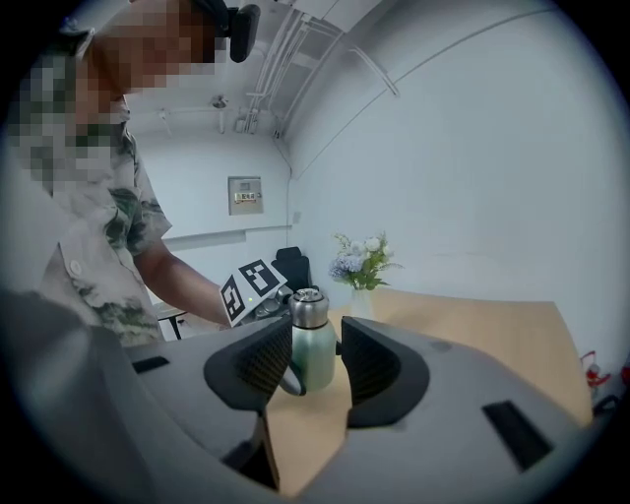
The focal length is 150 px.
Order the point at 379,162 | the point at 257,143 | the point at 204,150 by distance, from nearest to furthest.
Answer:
the point at 379,162
the point at 204,150
the point at 257,143

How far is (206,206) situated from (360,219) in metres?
1.940

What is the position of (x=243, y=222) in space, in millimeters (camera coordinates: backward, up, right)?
(-1933, 350, -1033)

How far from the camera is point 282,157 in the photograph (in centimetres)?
218.9

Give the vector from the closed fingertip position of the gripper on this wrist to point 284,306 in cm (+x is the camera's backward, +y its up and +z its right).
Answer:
(-11.7, -4.0, -4.5)

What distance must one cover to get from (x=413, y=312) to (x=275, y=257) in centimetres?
189.8

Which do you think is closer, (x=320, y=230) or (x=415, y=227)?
(x=415, y=227)

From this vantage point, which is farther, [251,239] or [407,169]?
[251,239]

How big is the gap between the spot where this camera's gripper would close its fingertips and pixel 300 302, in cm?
7.2

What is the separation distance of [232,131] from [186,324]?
2970mm

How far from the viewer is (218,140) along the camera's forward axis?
1.712 meters

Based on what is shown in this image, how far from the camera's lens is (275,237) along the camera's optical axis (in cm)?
215.8

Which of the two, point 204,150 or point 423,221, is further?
point 204,150

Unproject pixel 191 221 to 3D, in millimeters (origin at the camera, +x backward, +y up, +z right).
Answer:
(-1596, 343, -1656)

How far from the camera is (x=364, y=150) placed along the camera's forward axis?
1.030m

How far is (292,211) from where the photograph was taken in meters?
2.214

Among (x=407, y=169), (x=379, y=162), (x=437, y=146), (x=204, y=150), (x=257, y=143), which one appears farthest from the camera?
(x=257, y=143)

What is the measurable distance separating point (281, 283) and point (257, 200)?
83.00 inches

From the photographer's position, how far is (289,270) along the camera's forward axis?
80.84 inches

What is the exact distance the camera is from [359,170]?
111.6 centimetres

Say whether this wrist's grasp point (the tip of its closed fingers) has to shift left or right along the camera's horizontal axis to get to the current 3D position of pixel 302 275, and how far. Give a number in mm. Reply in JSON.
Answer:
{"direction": "left", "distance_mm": 207}

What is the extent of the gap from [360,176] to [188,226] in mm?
2106

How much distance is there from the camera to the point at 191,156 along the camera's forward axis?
153.6cm

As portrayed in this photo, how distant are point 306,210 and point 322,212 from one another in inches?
15.35

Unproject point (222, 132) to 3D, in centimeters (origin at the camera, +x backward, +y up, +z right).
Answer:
(-172.3, 178.6, -146.4)

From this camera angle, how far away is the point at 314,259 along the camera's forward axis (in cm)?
195.0

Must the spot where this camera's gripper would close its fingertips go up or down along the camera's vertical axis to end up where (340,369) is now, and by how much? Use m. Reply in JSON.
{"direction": "down", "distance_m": 0.312}
